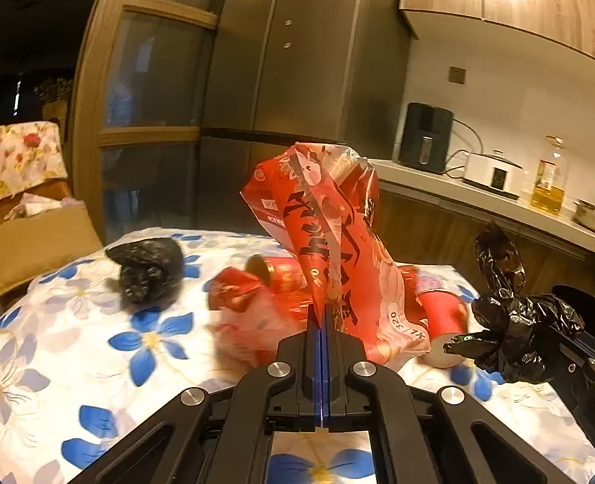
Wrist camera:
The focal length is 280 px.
### Compute the depth of point 154,97 in camera coordinates. (Unit: m) Tell me briefly.
Depth: 1.023 m.

### Under 0.5 m from the camera, point 215,347? Yes or no?
Yes.

### If you measured from the camera, would point 306,477 or point 492,88 be closer? Tell me briefly.
Point 306,477, it seems.

### What's the length of the vector from point 132,124 to point 154,97, in m? Tell me briefly.
About 0.164 m.

### Point 306,477 is how far from point 492,88, in m? Tell me briefly.
Looks like 1.607 m.

